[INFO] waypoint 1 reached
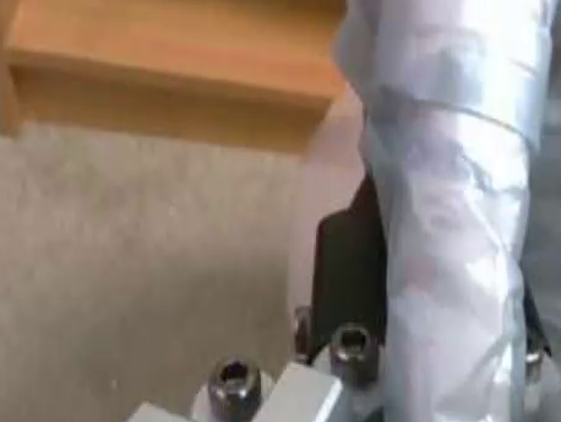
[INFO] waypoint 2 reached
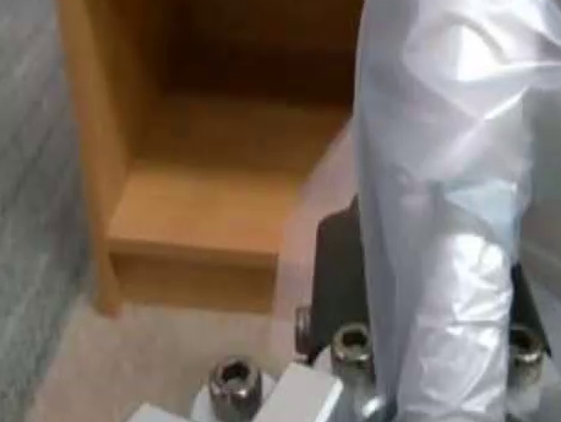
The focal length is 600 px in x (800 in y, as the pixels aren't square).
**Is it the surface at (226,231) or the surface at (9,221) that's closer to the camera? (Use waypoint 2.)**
the surface at (226,231)

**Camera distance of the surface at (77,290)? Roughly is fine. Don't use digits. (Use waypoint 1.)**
forty-five centimetres

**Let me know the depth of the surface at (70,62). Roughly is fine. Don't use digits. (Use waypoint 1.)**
forty-six centimetres

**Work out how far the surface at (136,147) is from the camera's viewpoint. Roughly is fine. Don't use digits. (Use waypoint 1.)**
fifty-two centimetres

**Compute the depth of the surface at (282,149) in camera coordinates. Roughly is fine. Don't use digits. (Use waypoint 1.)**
fifty-four centimetres

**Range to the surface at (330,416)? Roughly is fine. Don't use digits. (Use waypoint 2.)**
nine centimetres

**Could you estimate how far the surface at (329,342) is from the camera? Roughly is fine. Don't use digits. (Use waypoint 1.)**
eleven centimetres

